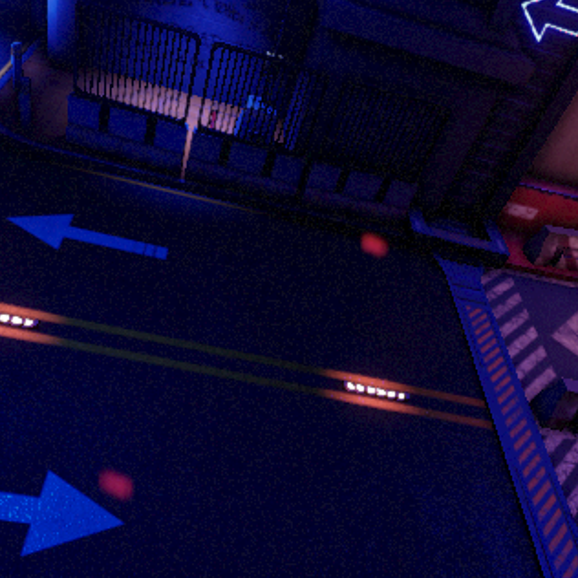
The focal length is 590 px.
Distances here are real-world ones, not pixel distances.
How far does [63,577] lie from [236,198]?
29.0 feet

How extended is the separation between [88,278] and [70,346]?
164 centimetres

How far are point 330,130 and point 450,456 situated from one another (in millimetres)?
7161

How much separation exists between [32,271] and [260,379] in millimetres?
4294

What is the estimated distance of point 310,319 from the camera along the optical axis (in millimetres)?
10985

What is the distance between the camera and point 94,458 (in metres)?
7.49

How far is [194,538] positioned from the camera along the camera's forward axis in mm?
7040

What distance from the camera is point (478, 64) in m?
12.6

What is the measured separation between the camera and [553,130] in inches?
587

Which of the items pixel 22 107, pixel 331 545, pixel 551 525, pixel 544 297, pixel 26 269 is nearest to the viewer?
pixel 331 545

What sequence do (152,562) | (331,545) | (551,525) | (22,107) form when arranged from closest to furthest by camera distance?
1. (152,562)
2. (331,545)
3. (551,525)
4. (22,107)

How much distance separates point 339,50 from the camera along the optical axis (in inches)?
496

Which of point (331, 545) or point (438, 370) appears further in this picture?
point (438, 370)

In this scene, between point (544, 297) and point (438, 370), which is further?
point (544, 297)

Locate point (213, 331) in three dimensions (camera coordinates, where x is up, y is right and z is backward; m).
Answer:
(-0.78, -1.32, -9.97)

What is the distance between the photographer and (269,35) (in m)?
15.7

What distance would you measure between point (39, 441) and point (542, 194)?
43.3 ft

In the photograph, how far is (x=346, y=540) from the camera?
7649mm

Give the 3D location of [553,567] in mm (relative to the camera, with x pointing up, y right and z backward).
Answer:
(-4032, 3784, -8202)

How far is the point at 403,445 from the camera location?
365 inches

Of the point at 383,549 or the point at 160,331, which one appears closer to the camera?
the point at 383,549

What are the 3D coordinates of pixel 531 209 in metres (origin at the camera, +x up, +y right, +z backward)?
(1.94, 6.18, -15.60)

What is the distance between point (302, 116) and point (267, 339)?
19.1 feet
